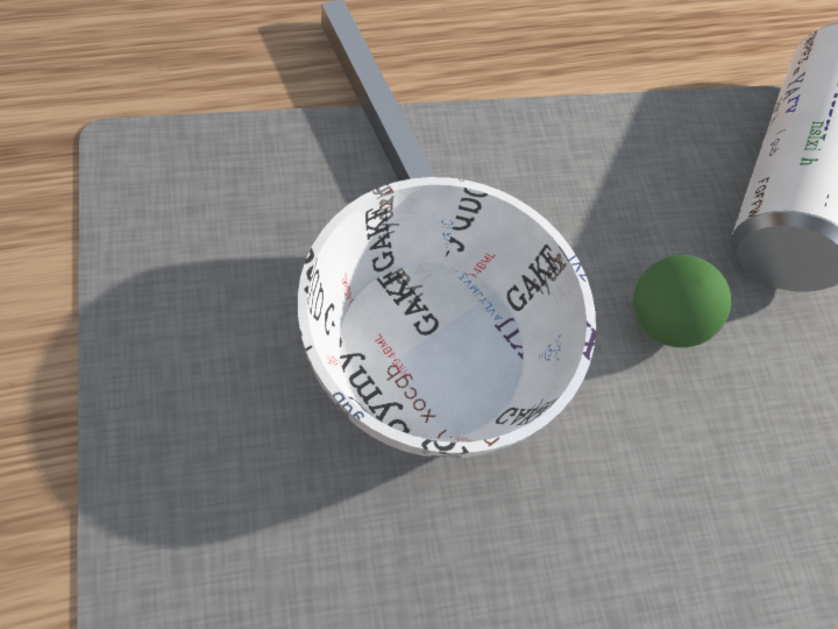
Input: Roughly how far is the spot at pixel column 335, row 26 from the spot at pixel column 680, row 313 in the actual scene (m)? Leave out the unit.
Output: 0.213
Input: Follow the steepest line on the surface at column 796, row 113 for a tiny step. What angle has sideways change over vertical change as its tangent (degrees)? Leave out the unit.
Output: 33
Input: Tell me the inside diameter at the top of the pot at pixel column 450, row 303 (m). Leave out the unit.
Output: 0.104
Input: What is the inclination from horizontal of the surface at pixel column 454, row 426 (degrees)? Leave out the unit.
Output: 0
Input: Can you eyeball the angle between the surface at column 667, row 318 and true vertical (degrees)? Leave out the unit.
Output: 27
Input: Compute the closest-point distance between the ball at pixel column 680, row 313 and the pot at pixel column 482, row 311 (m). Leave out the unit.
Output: 0.035
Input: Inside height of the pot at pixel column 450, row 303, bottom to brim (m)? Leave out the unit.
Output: 0.044
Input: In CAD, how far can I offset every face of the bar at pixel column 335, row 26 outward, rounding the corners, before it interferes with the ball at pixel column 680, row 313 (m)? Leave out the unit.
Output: 0.091
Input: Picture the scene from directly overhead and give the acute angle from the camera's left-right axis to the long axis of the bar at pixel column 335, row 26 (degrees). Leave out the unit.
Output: 66
